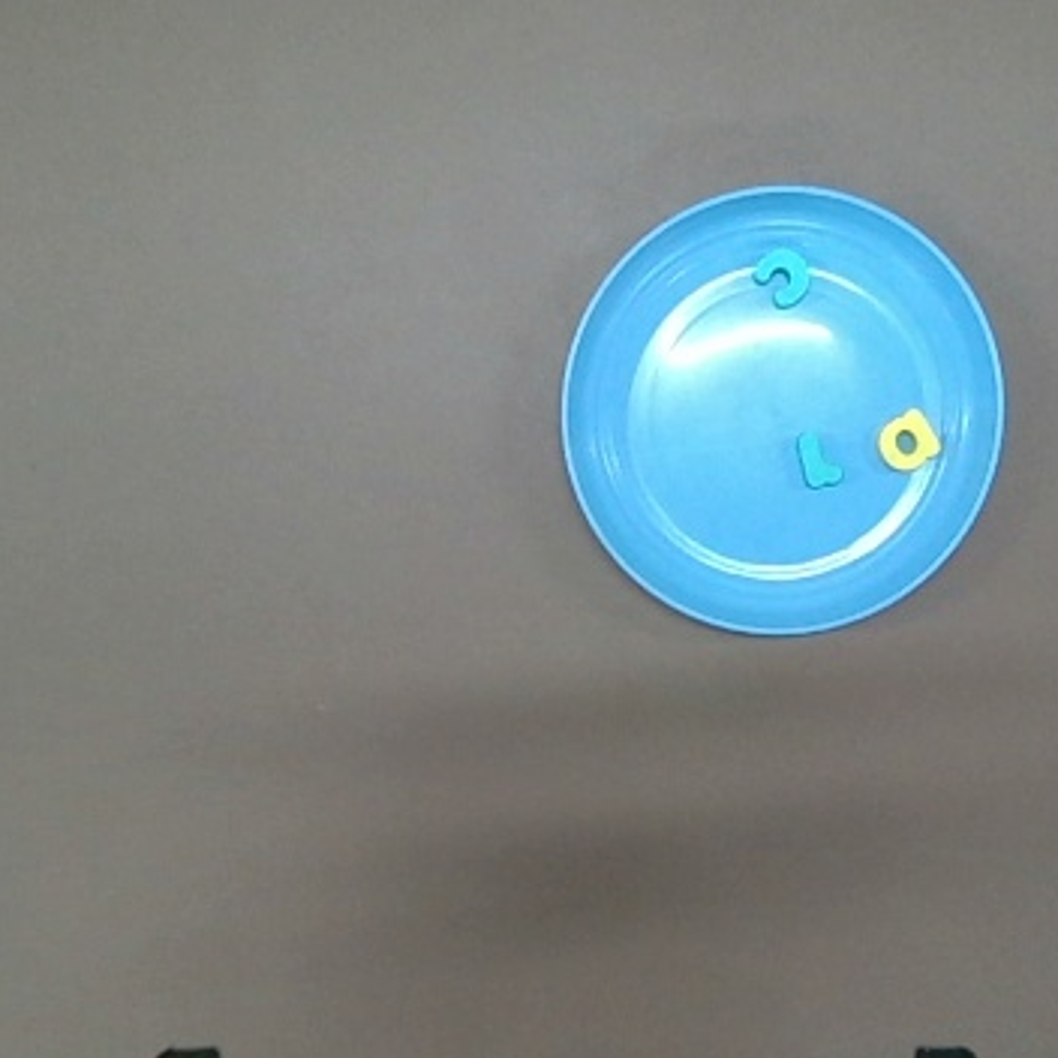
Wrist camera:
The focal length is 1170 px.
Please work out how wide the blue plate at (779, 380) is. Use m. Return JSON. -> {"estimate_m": 0.197}
